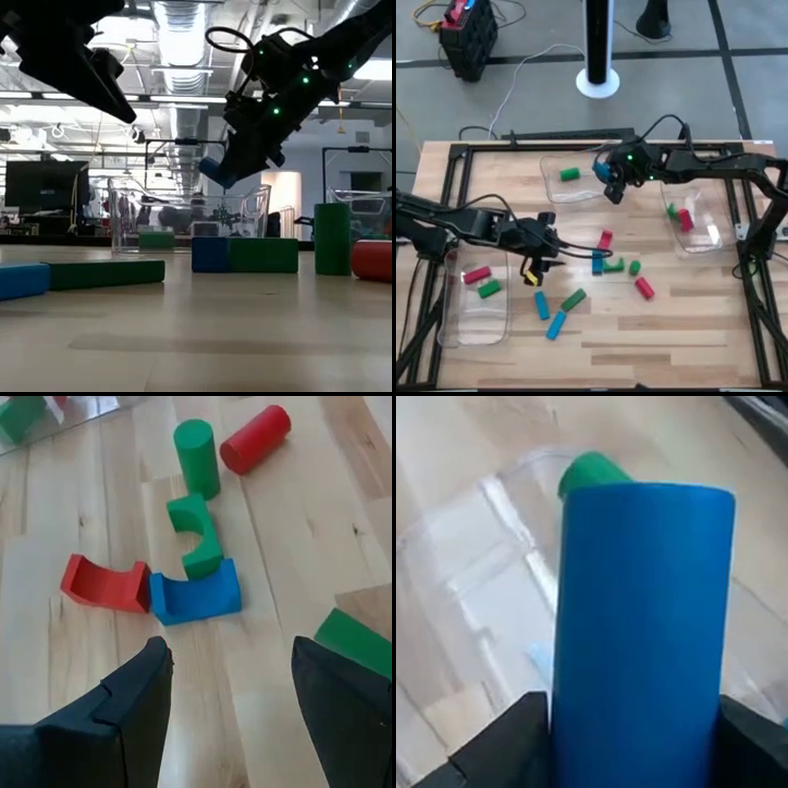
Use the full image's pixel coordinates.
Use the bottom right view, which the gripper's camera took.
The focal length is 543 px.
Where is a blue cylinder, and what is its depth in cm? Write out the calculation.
Position in the image: (644, 655)
Opposite edges: (554, 653), (721, 664)
Size in the image = √((721 − 554)² + (664 − 653)²) = 167 px
True size ≈ 2.9 cm
Depth = focal length × true size / size in the image = 543 × 2.9 / 167 = 9.4 cm
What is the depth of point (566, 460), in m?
0.29
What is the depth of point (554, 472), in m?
0.29
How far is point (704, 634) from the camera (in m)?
0.09
